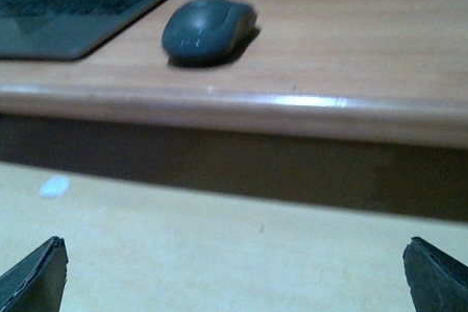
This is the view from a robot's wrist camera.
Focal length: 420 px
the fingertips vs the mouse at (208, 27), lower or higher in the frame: lower
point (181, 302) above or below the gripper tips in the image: below
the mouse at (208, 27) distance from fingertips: 9.2 inches
